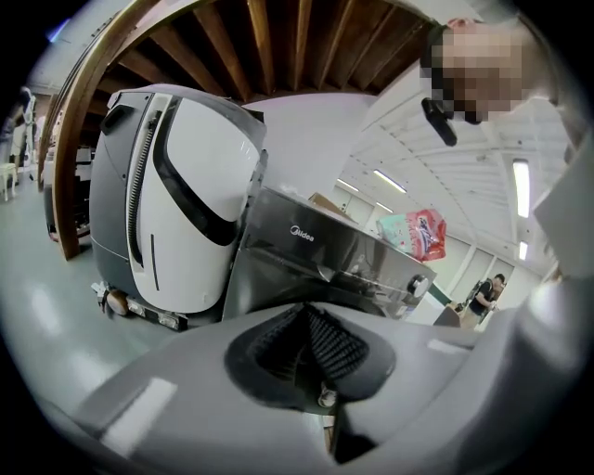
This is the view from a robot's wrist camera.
camera to the spot at pixel (379, 179) distance pls
I need it in cm.
Answer: approx. 393.9cm
The spot at pixel (183, 247) is it farther from camera than the spot at pixel (295, 248)? (Y/N)
Answer: Y
How much distance separates the camera from the spot at pixel (249, 252)? I need it in cm.
Answer: approx. 27.0cm
Can you tell if the spot at pixel (402, 187) is closer to the camera than the spot at pixel (405, 173)? (Y/N)
Answer: N
From the camera, how far is the spot at pixel (378, 239)? I need it in cm.
Answer: approx. 27.7cm
distance the spot at pixel (249, 252) and the spot at pixel (183, 247)
I need it in cm.
Answer: approx. 29.8cm
